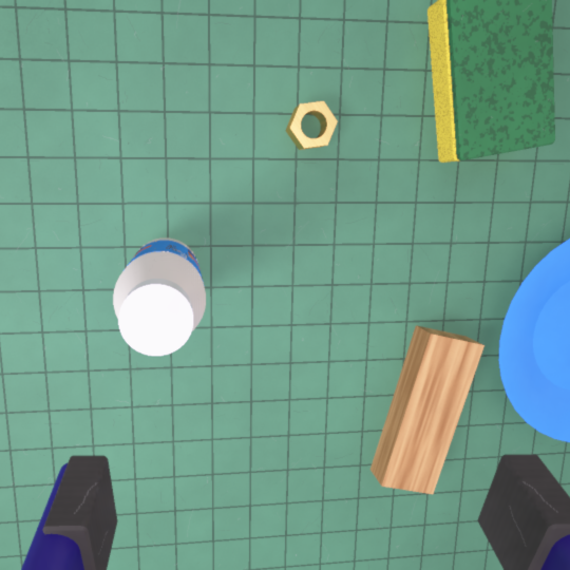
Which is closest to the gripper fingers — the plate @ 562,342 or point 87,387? Measured against the plate and point 87,387, the gripper tips sit closer to point 87,387.
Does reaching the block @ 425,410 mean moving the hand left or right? The lateral correction needed for the block @ 425,410 is to the right.
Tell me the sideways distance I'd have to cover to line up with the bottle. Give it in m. For the fingers to line up with the bottle, the hand should shift 0.04 m left.
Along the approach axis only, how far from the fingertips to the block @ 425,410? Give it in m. The remaining forward travel before the fingers are even with the block @ 425,410 is 0.17 m.
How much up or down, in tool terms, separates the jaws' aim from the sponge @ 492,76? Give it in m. In the wrist view, the vertical jog that puts the tool tip in line with the sponge @ 492,76 is 0.08 m up.
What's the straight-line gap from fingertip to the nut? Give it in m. Right now, the nut is 0.24 m from the gripper tips.
